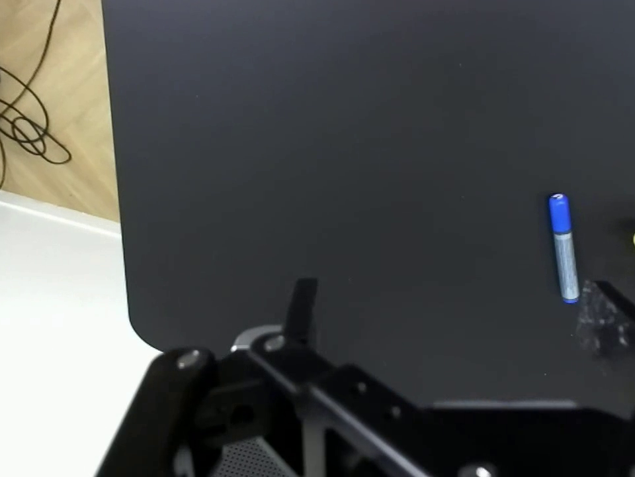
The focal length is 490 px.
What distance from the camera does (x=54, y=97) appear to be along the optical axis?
5.546 feet

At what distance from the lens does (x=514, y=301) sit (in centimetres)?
54.6

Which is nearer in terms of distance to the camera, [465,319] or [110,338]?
[465,319]

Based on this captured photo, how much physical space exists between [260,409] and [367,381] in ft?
0.114

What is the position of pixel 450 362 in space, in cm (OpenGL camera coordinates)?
(17.1, -15.9, -61.2)

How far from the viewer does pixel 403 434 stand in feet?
0.256

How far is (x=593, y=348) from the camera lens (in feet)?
0.475

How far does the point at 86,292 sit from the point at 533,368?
142.3 centimetres

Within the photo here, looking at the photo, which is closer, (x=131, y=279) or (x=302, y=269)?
(x=302, y=269)

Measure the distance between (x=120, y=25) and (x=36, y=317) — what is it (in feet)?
4.157

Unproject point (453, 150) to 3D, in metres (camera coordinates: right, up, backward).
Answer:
(0.135, 0.087, -0.472)

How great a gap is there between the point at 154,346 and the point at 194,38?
16.92 inches

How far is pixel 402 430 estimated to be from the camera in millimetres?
79

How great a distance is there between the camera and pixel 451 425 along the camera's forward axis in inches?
3.18

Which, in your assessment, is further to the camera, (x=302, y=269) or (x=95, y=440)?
(x=95, y=440)

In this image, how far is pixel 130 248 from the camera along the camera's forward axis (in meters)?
0.627

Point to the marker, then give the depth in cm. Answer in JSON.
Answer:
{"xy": [565, 256], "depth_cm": 48.6}

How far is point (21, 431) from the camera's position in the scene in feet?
3.998
